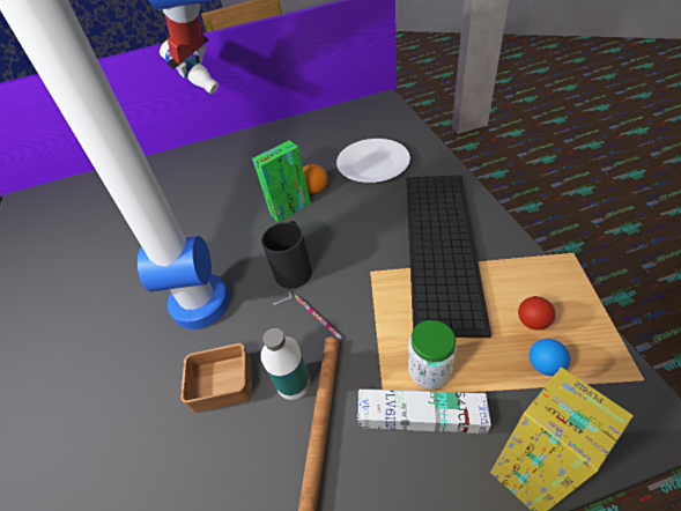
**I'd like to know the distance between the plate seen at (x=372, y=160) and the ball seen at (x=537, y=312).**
581 millimeters

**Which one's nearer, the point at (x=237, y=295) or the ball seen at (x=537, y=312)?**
The ball seen at (x=537, y=312)

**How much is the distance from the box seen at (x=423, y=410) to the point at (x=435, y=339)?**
106 millimeters

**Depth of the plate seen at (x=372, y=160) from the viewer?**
1078 millimeters

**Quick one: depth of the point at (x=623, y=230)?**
1915 millimeters

